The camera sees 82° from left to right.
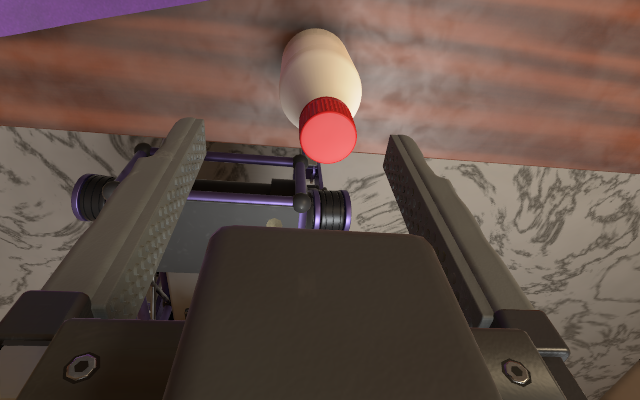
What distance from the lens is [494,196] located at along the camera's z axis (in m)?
1.38

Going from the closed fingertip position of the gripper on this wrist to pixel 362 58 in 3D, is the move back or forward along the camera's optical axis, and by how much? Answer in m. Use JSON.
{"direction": "forward", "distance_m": 0.169}

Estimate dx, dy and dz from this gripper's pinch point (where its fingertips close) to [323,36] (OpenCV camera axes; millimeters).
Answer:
(13, -102, 122)

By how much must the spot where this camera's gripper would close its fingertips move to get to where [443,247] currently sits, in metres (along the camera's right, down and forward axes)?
(0.045, 0.039, -0.061)

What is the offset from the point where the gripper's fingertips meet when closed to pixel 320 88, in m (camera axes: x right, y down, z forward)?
(0.010, -0.042, 0.057)

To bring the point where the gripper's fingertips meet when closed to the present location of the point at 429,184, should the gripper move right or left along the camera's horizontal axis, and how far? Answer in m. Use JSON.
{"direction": "right", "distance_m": 0.048}

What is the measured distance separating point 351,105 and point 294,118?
3.8 centimetres

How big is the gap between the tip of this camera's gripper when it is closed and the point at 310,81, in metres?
0.08

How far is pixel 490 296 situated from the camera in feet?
0.29

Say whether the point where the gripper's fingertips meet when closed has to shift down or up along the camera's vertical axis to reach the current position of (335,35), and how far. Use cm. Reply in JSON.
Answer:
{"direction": "up", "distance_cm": 11.6}

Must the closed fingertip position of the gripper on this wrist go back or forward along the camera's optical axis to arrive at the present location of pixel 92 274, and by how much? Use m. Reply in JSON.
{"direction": "back", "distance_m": 0.086}

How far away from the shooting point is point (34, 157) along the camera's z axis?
3.892 feet

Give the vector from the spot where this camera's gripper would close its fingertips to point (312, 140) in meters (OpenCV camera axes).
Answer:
(0.006, -0.007, 0.037)

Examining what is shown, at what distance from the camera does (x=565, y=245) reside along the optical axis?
5.059ft

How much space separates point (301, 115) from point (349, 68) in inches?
2.39

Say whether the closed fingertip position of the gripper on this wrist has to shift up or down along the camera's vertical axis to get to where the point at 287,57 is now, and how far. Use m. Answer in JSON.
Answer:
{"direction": "up", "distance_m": 0.081}

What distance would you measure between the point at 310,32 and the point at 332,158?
14.5 centimetres

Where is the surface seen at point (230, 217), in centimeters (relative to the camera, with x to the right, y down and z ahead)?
(-15.1, 3.0, 62.6)

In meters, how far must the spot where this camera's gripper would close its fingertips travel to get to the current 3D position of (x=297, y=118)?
0.07

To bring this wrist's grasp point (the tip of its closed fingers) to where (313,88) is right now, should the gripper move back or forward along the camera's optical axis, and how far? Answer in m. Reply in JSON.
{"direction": "forward", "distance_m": 0.058}
